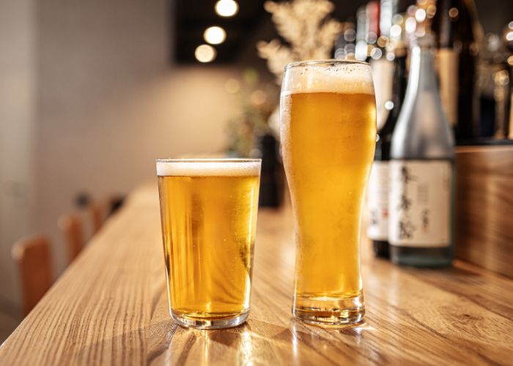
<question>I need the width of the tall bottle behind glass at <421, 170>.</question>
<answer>71 mm</answer>
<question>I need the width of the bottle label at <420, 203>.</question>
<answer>69 mm</answer>
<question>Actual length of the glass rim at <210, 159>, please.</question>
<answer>90 mm</answer>
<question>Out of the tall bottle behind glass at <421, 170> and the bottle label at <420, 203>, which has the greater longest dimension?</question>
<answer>The tall bottle behind glass</answer>
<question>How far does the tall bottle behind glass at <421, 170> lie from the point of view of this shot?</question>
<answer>1019 mm</answer>
